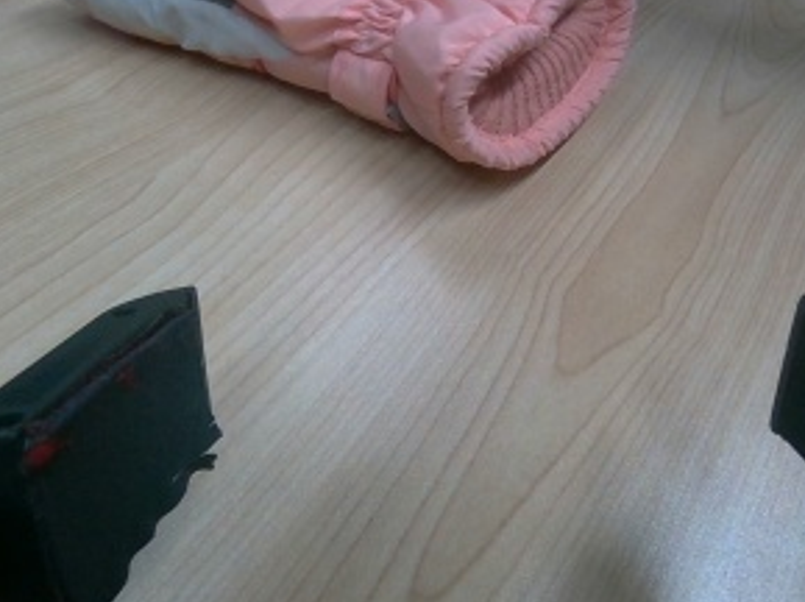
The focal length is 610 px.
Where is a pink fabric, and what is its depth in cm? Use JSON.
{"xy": [477, 45], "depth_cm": 15.0}
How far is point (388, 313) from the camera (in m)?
0.149
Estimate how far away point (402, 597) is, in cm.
10.9
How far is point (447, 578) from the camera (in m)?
0.111
